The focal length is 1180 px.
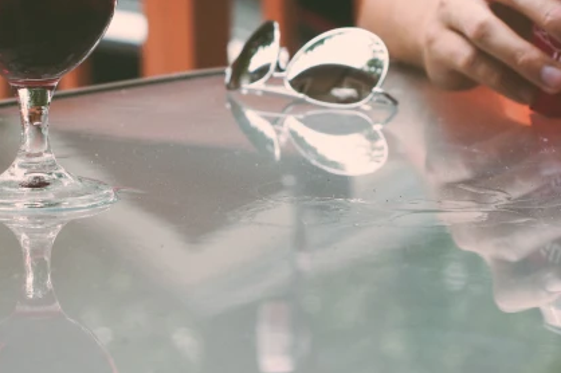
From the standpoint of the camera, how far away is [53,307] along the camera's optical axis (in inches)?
23.1

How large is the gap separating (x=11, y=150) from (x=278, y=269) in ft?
1.48

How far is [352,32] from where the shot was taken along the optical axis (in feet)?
4.22

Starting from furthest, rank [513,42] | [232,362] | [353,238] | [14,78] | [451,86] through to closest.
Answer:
[451,86] > [513,42] > [14,78] > [353,238] > [232,362]

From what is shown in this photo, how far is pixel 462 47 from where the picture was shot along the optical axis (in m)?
1.26

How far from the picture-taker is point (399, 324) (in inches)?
21.7

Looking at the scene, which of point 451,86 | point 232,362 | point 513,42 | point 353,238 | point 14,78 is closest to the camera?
point 232,362

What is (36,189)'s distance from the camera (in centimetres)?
83

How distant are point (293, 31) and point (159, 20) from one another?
12.9 inches

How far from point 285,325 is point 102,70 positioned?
278 cm

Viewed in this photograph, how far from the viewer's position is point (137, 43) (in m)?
2.95

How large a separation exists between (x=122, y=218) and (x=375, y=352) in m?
0.31

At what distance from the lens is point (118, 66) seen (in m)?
3.25

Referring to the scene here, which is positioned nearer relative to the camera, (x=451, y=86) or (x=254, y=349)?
(x=254, y=349)

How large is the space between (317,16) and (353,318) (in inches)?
108

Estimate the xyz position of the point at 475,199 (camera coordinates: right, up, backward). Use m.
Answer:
(0.13, -0.01, -0.82)

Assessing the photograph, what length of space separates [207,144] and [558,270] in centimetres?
45

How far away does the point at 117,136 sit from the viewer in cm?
110

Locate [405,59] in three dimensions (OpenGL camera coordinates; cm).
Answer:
(17, 17, -158)

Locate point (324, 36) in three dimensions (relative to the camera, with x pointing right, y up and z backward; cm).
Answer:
(5, 16, -131)

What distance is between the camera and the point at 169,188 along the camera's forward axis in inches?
34.4

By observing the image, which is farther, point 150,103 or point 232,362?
point 150,103

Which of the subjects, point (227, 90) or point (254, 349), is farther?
point (227, 90)
